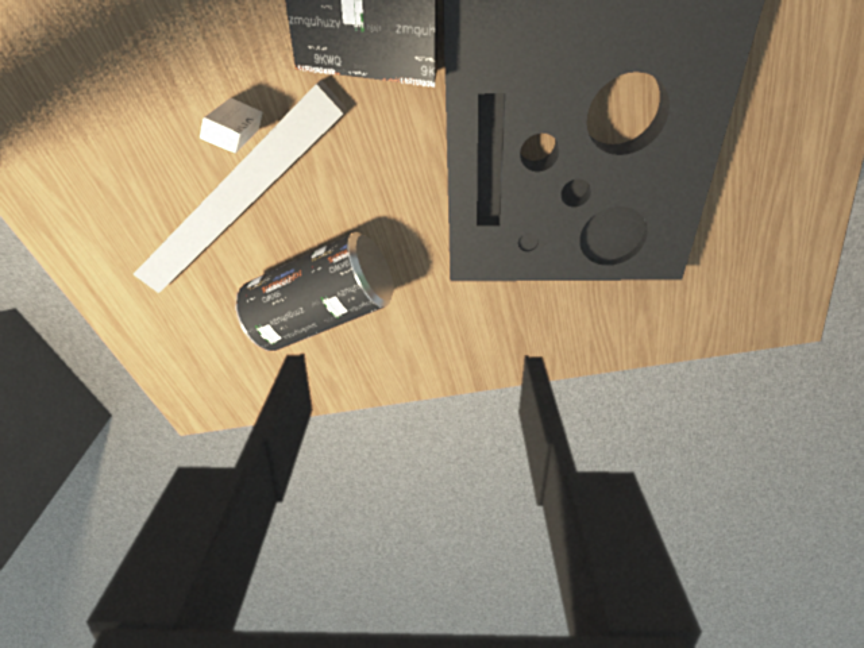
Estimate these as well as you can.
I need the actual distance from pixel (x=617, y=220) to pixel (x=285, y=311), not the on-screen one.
10.8 in.
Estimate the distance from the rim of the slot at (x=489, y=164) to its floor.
0.7 in.
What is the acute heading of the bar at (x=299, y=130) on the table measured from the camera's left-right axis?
41°.
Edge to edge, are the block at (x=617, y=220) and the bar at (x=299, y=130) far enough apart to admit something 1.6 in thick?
Yes.
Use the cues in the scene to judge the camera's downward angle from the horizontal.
52°.
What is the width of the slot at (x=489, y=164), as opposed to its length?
0.7 in.
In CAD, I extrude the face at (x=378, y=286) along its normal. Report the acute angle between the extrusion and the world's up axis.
89°.
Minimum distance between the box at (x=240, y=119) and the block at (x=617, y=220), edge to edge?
5.4 in.
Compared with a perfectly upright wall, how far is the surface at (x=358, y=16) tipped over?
66°.
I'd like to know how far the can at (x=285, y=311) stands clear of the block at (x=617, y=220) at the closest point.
1.9 in.
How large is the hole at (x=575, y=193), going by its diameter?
0.9 in.
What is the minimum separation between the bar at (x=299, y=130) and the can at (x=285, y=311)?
1.7 in.
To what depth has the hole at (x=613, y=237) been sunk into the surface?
0.3 in.
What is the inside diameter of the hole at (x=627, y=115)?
2.2 in.
